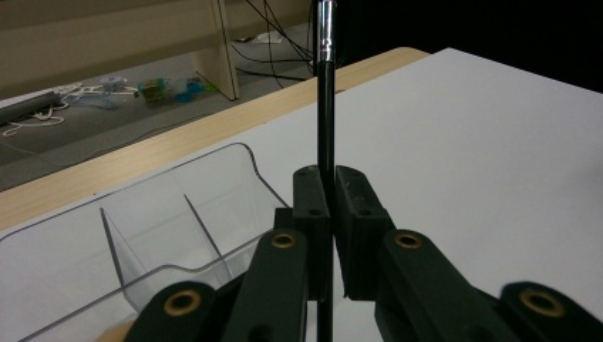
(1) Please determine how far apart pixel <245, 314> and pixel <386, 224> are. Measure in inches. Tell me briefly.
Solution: Measured point to point, pixel <245, 314> and pixel <386, 224> are 1.6 in apart.
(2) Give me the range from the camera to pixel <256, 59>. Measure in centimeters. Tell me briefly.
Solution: Pixel <256, 59> sits 217.4 cm from the camera.
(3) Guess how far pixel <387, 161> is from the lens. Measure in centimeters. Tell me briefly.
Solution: The distance from the camera to pixel <387, 161> is 33.1 cm.
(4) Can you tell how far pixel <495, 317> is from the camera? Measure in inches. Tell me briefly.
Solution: The z-distance from the camera to pixel <495, 317> is 2.0 in.
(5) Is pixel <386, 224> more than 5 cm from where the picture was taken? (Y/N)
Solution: Y
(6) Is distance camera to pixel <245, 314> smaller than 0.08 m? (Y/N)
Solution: Y
